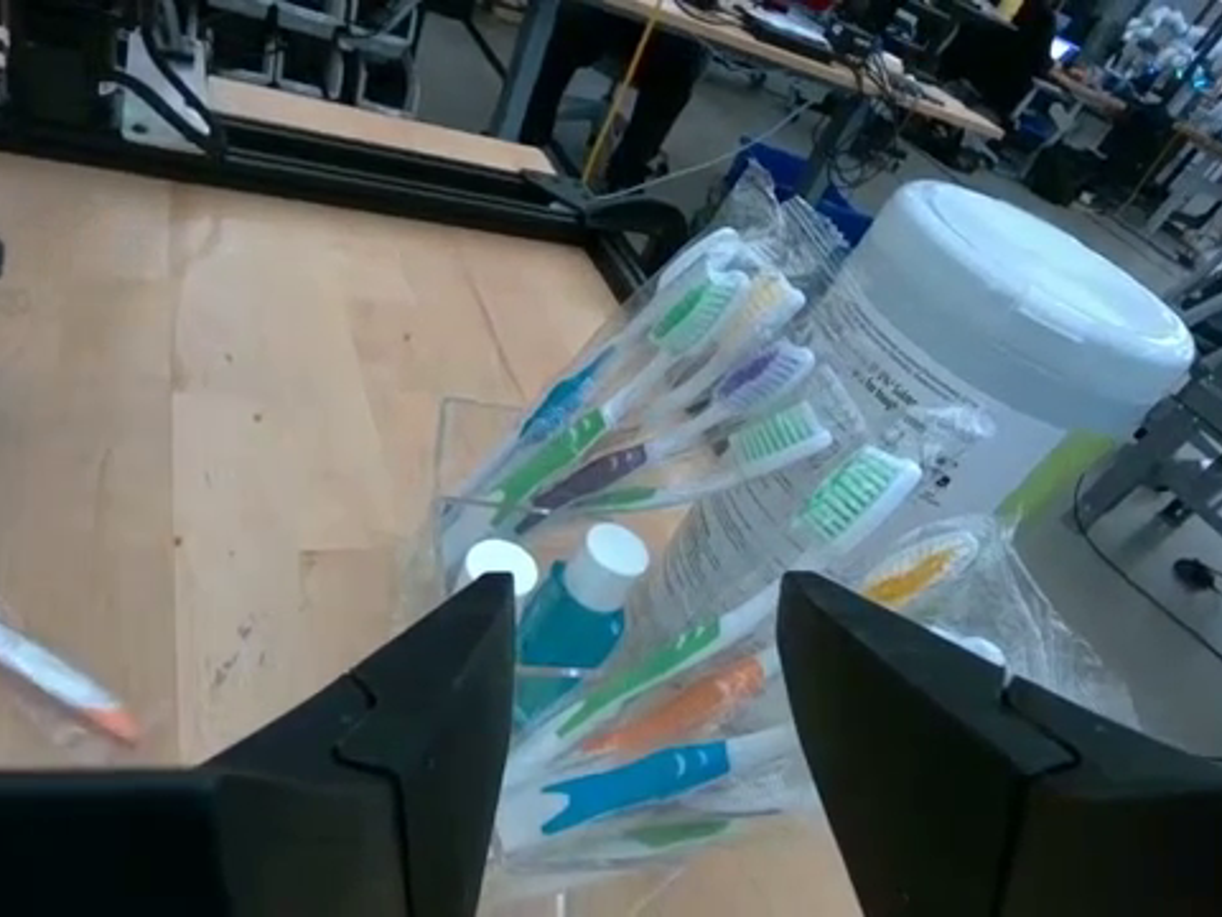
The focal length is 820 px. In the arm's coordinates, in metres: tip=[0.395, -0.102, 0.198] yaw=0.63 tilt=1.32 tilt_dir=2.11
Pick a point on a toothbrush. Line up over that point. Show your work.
Toothbrush: at (543, 811)
Going straight down, the gripper lands: below the picture
Offset right in the picture ≈ 0.020 m
Offset up in the picture ≈ 0.038 m
Picture right, in the arm's axes = (cos(yaw), sin(yaw)) = (cos(0.63), sin(0.63)) = (0.808, 0.589)
Picture up, in the arm's axes = (-sin(yaw), cos(yaw)) = (-0.589, 0.808)
Move = offset right × picture right + offset up × picture up = 0.020 × (0.808, 0.589) + 0.038 × (-0.589, 0.808) = (-0.006, 0.042) m
Goal = tip + move = (0.395, -0.102) + (-0.006, 0.042) = (0.389, -0.060) m
Distance to move = √((-0.006)² + 0.042²) = 0.042 m
Lined up before the move (within 0.02 m)? 0.042 ≥ 0.02, so no
